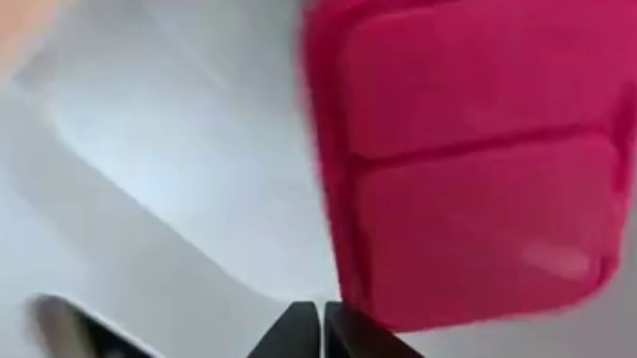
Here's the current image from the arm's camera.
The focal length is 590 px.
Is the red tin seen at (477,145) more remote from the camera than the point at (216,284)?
Nope

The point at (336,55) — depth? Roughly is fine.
8 cm

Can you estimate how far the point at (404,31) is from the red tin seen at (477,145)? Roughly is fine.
2 cm

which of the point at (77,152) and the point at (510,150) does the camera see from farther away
The point at (77,152)

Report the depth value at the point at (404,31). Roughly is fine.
8 cm

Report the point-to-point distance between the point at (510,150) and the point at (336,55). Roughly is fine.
3 cm

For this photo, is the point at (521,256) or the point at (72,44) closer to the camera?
The point at (521,256)

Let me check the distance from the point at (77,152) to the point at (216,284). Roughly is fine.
6 cm

